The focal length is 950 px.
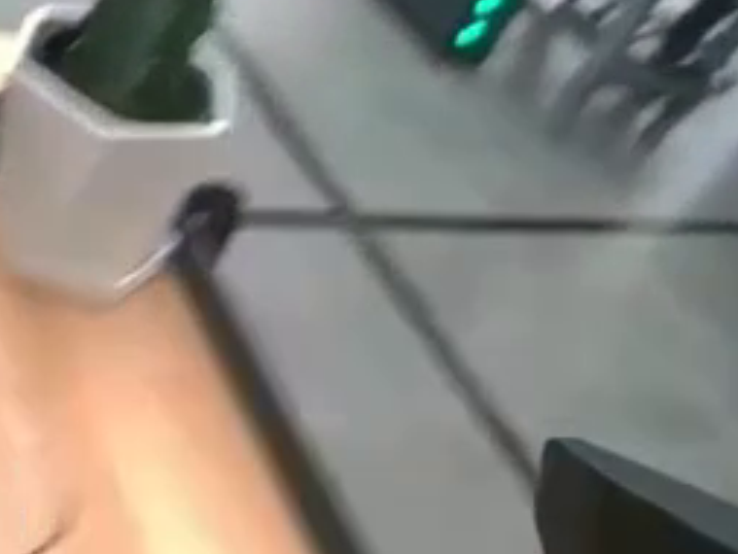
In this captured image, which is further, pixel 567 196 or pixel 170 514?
pixel 567 196

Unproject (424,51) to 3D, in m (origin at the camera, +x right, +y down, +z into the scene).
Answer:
(0.171, -0.793, 3.501)

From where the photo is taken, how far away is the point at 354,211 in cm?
248.8

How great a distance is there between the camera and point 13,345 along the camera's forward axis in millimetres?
533

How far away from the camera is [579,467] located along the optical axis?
10.1cm

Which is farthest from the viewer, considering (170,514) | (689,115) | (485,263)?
(689,115)

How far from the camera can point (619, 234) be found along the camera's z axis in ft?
10.084

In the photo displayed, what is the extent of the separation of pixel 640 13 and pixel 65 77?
2.973 m

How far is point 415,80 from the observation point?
3274 millimetres

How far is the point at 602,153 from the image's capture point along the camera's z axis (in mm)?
3485

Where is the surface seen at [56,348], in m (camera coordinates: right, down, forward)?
(-0.188, 0.042, 0.548)

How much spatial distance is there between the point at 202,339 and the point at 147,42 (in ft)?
0.661

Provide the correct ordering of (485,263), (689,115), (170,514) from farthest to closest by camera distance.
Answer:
(689,115) → (485,263) → (170,514)

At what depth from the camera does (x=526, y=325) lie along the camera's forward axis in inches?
96.77

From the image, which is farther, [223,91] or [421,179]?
[421,179]

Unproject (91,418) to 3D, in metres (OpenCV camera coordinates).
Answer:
(-0.159, 0.081, 0.523)

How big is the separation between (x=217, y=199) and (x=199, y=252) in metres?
0.048

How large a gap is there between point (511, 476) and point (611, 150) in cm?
182.8

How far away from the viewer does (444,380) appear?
214.1 centimetres

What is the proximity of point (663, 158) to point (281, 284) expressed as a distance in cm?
204.6

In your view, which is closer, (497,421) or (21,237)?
(21,237)

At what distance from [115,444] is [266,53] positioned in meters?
2.555

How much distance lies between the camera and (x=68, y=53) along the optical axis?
535mm
